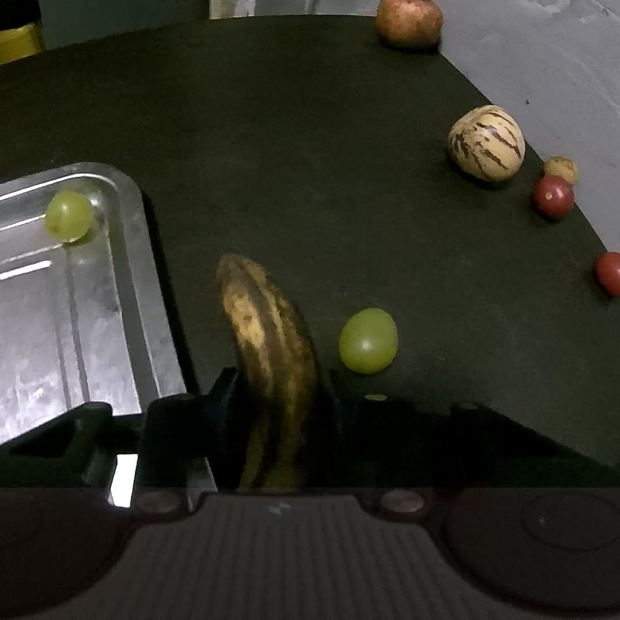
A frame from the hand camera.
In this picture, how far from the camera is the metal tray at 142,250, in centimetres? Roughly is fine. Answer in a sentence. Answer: From the viewpoint of this photo, the metal tray at 142,250 is 19 centimetres away.
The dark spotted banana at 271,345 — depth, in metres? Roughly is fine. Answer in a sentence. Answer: The dark spotted banana at 271,345 appears at a camera distance of 0.15 metres.
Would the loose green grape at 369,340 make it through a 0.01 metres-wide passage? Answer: no
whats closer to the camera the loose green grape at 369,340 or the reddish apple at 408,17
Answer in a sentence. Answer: Between the loose green grape at 369,340 and the reddish apple at 408,17, the lens is nearest to the loose green grape.
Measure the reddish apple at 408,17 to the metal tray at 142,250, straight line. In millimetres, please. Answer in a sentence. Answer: The reddish apple at 408,17 and the metal tray at 142,250 are 314 millimetres apart.
